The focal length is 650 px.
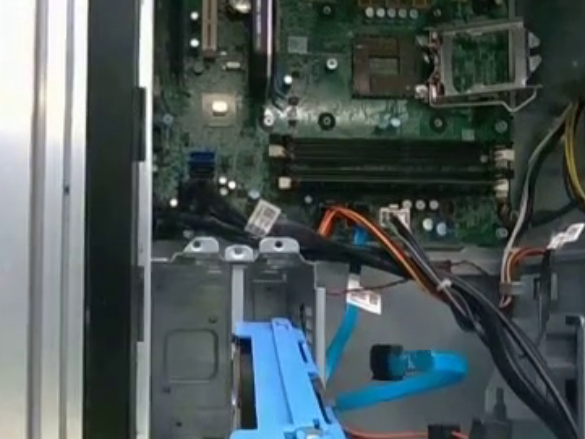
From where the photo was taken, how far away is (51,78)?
0.44 metres

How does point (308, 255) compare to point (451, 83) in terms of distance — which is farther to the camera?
point (451, 83)

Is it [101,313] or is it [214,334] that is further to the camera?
[214,334]

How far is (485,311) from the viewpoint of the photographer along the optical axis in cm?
36.4

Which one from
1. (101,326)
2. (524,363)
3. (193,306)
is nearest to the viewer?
(101,326)

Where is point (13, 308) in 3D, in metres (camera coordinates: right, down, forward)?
(-0.188, 0.060, 0.418)

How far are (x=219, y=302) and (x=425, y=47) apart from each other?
218 millimetres

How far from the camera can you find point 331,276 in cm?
37.8

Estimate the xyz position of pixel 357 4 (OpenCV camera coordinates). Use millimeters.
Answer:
(42, -142, 446)

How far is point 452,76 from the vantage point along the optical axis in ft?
1.46

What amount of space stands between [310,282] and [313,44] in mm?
200

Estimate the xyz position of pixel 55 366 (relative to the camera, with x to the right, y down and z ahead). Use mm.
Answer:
(-160, 99, 416)

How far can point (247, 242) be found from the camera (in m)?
0.36

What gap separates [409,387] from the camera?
323mm

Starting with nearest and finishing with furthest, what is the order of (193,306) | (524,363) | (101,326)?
(101,326) → (524,363) → (193,306)

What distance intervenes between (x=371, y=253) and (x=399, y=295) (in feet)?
0.19

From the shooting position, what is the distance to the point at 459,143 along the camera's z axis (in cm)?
43.8

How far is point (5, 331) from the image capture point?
1.363ft

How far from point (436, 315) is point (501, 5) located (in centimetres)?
21.2

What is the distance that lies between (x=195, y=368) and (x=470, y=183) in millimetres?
216

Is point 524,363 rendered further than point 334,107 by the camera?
No

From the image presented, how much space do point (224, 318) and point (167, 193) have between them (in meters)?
0.09

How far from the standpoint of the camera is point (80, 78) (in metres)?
0.44
